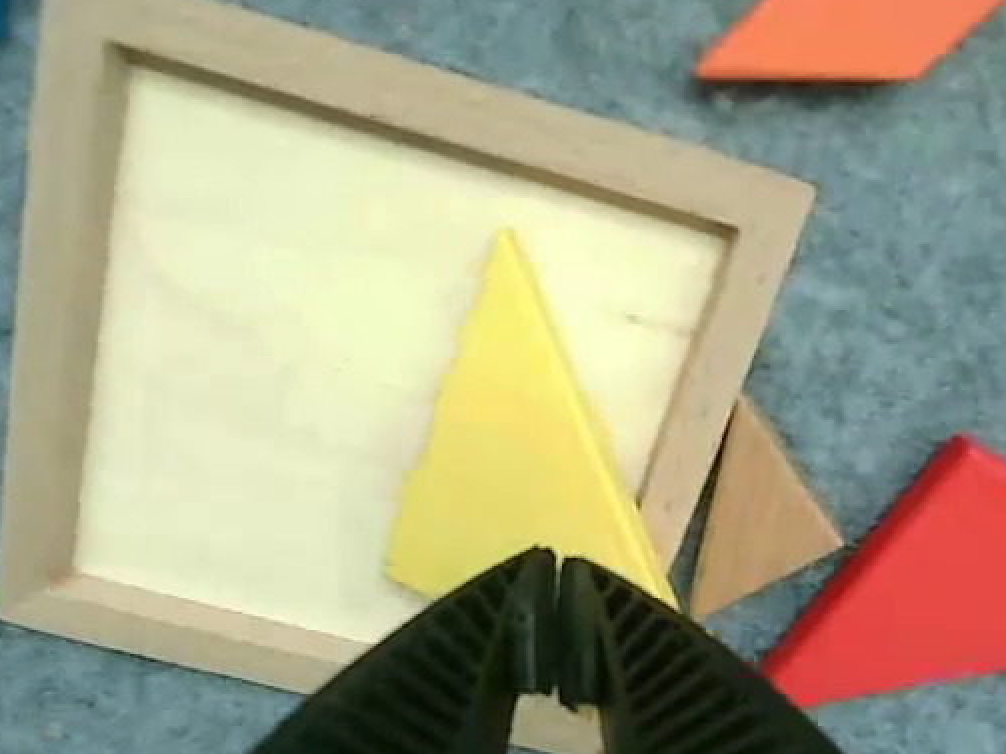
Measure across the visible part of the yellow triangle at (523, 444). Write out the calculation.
Actual span ≈ 3.8 cm
Opposite edges: (400, 493), (598, 415)
Span in pixels = √((598 - 400)² + (493 - 415)²) = 213 px
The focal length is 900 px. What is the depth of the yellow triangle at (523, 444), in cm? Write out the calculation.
Depth = focal length × actual span / span in pixels = 900 × 3.8 / 213 = 16.1 cm
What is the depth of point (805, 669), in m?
0.173
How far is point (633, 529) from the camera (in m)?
0.162
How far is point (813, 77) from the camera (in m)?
0.136
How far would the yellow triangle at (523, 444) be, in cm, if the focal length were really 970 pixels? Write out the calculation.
Depth = focal length × actual span / span in pixels = 970 × 3.8 / 213 = 17.3 cm
